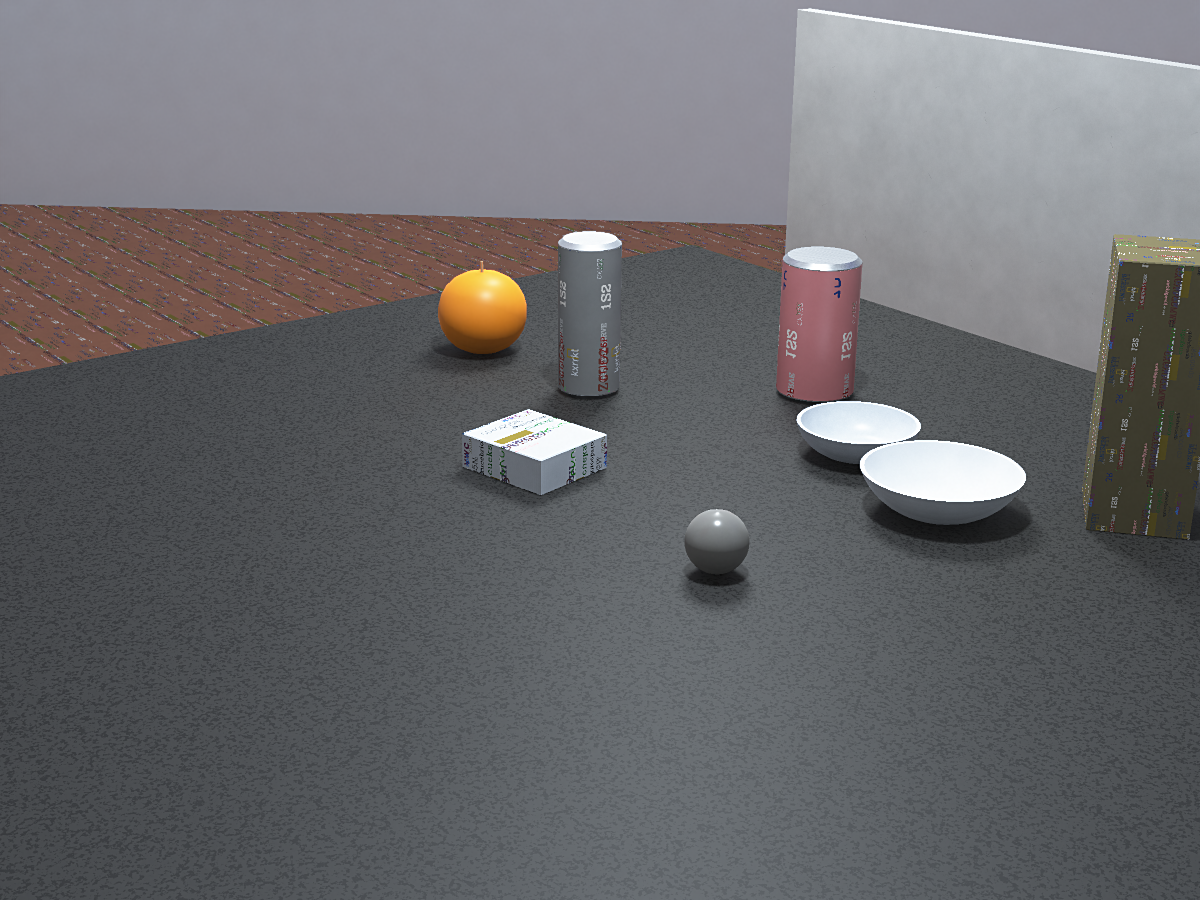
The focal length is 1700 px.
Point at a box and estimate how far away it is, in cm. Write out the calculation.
Pixel: (1147, 392)
Opposite edges: (1134, 534), (1170, 238)
Size in pixels = sqrt((1170 - 1134)^2 + (534 - 238)^2) = 298 px
Real size ≈ 20.6 cm
Depth = focal length * real size / size in pixels = 1700 * 20.6 / 298 = 117.5 cm
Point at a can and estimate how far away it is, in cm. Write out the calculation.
Pixel: (818, 324)
Opposite edges: (779, 323), (857, 327)
Size in pixels = sqrt((857 - 779)^2 + (327 - 323)^2) = 78 px
Real size ≈ 6.5 cm
Depth = focal length * real size / size in pixels = 1700 * 6.5 / 78 = 141.7 cm
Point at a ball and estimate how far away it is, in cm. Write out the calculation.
Pixel: (716, 541)
Opposite edges: (694, 518), (739, 564)
Size in pixels = sqrt((739 - 694)^2 + (564 - 518)^2) = 64 px
Real size ≈ 4.1 cm
Depth = focal length * real size / size in pixels = 1700 * 4.1 / 64 = 108.9 cm
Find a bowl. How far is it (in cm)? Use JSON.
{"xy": [854, 428], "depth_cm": 135.3}
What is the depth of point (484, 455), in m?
1.269
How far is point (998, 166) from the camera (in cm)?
175.5
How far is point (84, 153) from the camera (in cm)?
505.1
